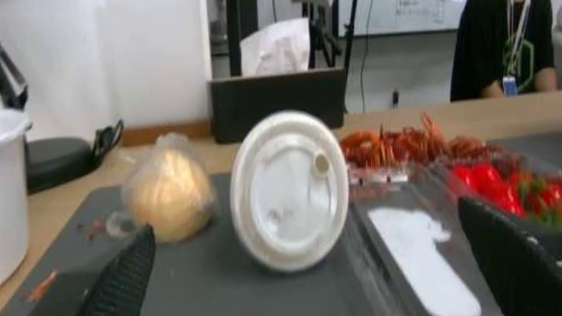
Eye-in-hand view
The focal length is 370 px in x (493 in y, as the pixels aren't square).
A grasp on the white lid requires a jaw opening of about nine centimetres.
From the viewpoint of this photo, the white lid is twenty-six centimetres away.
